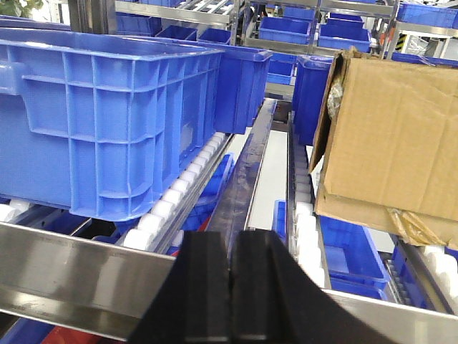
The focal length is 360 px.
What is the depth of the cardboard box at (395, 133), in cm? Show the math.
Real span ≈ 19.4 cm
Endpoints: (379, 229), (408, 64)
Span in the image = √((408 - 379)² + (229 - 64)²) = 168 px
Distance from the camera = focal length · real span / span in the image = 360 · 19.4 / 168 = 41.6 cm
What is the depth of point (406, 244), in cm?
46.1
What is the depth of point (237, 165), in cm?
52.9
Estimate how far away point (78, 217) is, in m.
0.463
